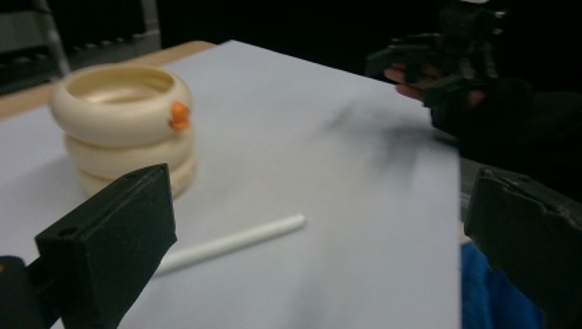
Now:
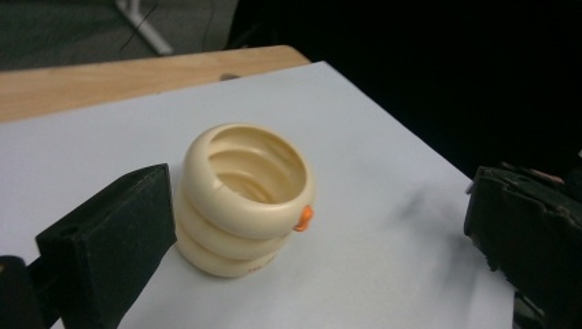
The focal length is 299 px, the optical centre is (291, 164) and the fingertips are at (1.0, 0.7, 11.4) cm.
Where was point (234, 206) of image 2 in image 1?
[109, 118]
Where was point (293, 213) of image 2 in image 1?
[162, 108]
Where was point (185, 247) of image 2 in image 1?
[85, 184]
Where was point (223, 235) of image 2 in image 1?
[106, 152]
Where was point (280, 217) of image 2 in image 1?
[149, 113]
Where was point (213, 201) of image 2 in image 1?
[89, 123]
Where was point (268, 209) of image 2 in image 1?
[139, 109]
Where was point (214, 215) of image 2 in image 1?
[94, 136]
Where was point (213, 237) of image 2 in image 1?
[99, 160]
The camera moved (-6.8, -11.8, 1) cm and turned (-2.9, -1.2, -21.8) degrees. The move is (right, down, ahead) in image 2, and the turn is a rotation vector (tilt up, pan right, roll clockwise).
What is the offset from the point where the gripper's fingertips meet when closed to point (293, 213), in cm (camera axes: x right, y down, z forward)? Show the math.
In image 1: (162, 108)
Lens distortion: small
With the camera's turn undone = (162, 108) rotated by (2.9, 1.2, 21.8) degrees = (200, 50)
Parallax in y = 50 - 213 = -163 px
Pixels from centre = 50 - 164 = -114 px
Depth = (focal length * move down - pixels from centre * move ahead) / parallax = (299 * (-11.8) - (-114) * 1) / (-163) = (-3528.2 - (-114)) / (-163) = -3414.2 / (-163) = 20.9 cm
Right of the camera = (x - centre x) * depth / focal length = (293 - 291) * 20.9 / 299 = 0.1 cm
Down from the camera = (y - centre y) * depth / focal length = (213 - 164) * 20.9 / 299 = 3.4 cm
Offset = (right, down, depth) - fingertips = (0.1, 3.4, 20.9) - (1.0, 0.7, 11.4) = (-0.9, 2.7, 9.5) cm
If I closed now, would that point be between the fingertips? no
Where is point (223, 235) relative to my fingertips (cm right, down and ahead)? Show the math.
In image 1: (106, 152)
Lens distortion: small
With the camera's turn undone = (106, 152) rotated by (2.9, 1.2, 21.8) degrees = (133, 71)
Parallax in y = 71 - 235 = -164 px
Pixels from centre = 71 - 164 = -93 px
Depth = (focal length * move down - pixels from centre * move ahead) / parallax = (299 * (-11.8) - (-93) * 1) / (-164) = (-3528.2 - (-93)) / (-164) = -3435.2 / (-164) = 20.9 cm
Right of the camera = (x - centre x) * depth / focal length = (223 - 291) * 20.9 / 299 = -4.8 cm
Down from the camera = (y - centre y) * depth / focal length = (235 - 164) * 20.9 / 299 = 5.0 cm
Offset = (right, down, depth) - fingertips = (-4.8, 5.0, 20.9) - (1.0, 0.7, 11.4) = (-5.8, 4.3, 9.5) cm
If I closed now, would that point be between the fingertips? no
